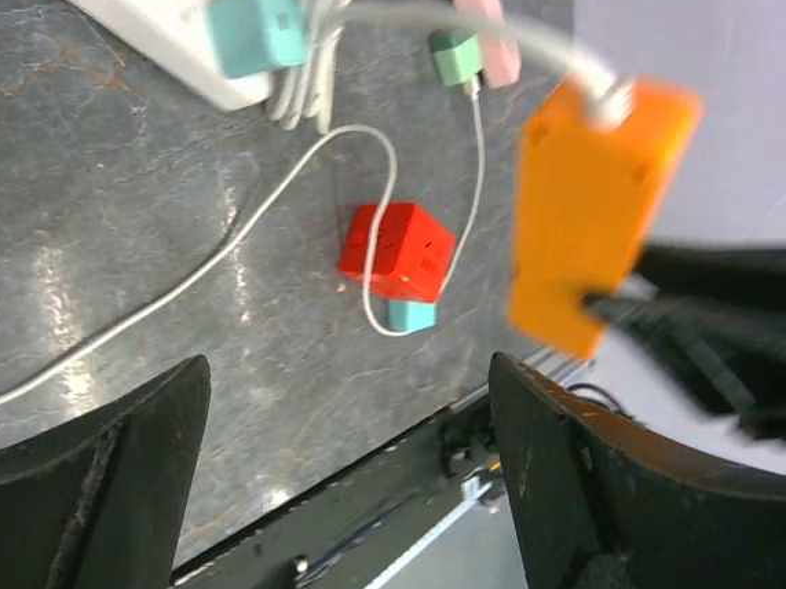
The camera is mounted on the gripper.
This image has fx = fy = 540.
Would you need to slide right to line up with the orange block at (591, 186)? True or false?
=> True.
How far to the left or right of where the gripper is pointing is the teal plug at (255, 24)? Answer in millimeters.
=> 49 mm left, roughly.
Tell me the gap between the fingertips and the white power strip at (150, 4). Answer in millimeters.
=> The white power strip at (150, 4) is 215 mm away.
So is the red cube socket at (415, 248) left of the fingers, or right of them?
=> I'm going with right.
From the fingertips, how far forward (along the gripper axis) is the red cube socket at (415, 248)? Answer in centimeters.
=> It's 19.9 cm.
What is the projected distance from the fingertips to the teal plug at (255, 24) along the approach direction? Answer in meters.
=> About 0.204 m.
